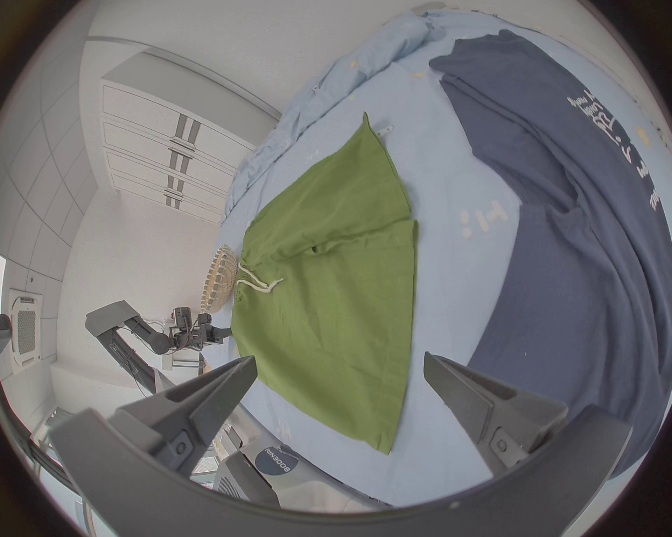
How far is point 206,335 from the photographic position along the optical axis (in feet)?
1.379

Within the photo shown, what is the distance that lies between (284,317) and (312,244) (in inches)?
5.51

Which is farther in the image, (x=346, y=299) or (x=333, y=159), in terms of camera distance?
(x=333, y=159)

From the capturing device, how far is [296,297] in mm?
298

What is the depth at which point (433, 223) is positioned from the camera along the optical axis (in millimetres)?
185

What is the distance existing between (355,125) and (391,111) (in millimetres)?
100

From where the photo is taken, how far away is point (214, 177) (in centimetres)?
141.6

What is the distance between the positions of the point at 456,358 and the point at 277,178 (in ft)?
2.258

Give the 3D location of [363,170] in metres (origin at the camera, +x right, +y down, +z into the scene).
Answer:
(0.047, -0.164, 0.276)

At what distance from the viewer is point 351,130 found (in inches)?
13.88

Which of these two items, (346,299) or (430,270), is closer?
(430,270)

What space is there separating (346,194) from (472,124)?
20.7 cm

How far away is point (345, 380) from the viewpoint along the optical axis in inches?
7.73

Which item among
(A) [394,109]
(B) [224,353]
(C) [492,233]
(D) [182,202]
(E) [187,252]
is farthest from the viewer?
(E) [187,252]

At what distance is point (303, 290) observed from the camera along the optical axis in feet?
0.978

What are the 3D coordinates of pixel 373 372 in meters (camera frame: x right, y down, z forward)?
(0.041, 0.113, 0.179)

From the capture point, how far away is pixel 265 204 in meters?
0.589

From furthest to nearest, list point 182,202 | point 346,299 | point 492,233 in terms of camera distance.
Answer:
point 182,202, point 346,299, point 492,233

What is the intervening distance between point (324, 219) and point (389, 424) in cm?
25.8

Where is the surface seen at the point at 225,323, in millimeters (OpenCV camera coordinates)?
(-404, 200, 587)

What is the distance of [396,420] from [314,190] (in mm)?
333

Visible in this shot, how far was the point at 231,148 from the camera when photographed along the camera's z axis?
1151 mm
